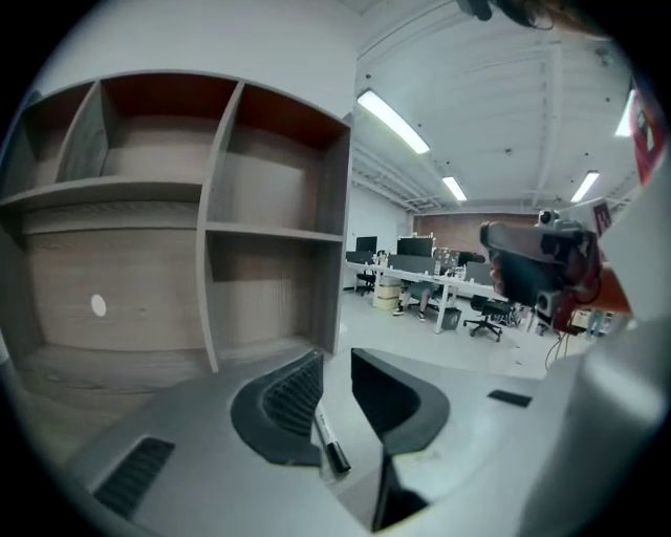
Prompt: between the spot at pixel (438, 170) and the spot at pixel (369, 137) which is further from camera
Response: The spot at pixel (438, 170).

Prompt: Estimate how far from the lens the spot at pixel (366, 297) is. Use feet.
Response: 11.4 ft.

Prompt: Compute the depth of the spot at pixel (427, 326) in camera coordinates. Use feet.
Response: 6.9 ft.

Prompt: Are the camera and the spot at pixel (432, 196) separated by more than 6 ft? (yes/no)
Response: Yes.

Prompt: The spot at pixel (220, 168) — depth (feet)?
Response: 0.8 ft.

